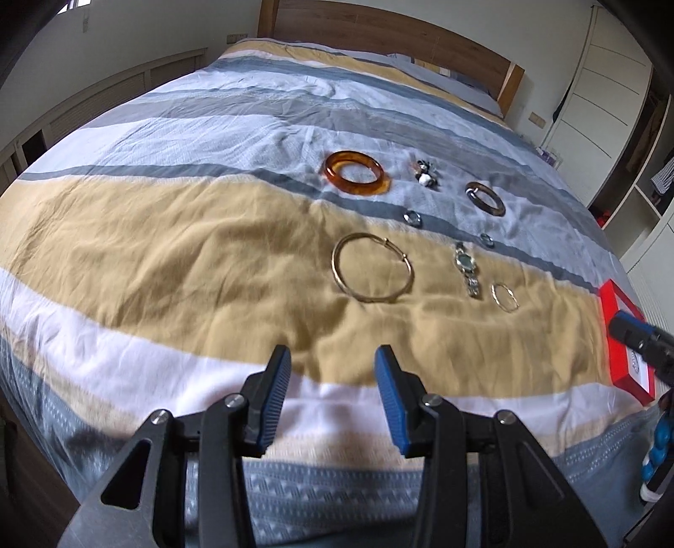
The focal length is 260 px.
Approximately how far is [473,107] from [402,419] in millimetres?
1607

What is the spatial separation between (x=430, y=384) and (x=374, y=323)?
5.9 centimetres

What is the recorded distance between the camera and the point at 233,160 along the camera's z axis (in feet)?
0.859

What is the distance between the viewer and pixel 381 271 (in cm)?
21.3

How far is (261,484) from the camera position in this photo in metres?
0.099

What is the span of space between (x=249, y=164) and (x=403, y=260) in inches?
7.81

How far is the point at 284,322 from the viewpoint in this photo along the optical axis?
0.166 metres

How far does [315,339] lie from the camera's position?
168 millimetres

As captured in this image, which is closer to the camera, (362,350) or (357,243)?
(362,350)

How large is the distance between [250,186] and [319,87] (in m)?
0.591

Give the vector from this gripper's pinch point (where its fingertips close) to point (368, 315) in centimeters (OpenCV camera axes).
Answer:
(2.6, -1.2, 5.3)

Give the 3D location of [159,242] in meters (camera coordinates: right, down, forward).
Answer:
(-0.148, -0.035, 0.183)

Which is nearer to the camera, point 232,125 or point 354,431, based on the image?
point 354,431

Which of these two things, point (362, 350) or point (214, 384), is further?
point (362, 350)

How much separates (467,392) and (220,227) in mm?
229

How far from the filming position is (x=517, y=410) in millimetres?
155

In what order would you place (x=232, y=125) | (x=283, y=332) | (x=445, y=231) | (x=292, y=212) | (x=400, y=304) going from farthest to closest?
(x=232, y=125) → (x=445, y=231) → (x=292, y=212) → (x=400, y=304) → (x=283, y=332)

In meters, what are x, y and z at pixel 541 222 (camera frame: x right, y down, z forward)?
(0.386, -0.114, 0.354)

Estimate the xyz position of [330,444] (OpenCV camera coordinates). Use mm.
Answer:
(-1, 85, 118)

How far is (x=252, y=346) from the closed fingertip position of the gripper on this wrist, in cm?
5.5

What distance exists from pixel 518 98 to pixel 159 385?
2.361 metres

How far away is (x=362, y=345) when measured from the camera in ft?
0.548

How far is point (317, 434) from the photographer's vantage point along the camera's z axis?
123mm

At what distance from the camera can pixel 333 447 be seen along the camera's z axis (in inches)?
4.61

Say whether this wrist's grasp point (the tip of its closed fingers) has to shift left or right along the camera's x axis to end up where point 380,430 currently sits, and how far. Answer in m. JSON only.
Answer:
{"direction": "right", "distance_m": 0.026}

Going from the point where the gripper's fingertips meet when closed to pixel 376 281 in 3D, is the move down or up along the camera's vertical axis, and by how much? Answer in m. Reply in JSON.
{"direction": "up", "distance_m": 0.037}

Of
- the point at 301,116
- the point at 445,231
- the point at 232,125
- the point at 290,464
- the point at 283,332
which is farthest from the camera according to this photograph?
the point at 301,116
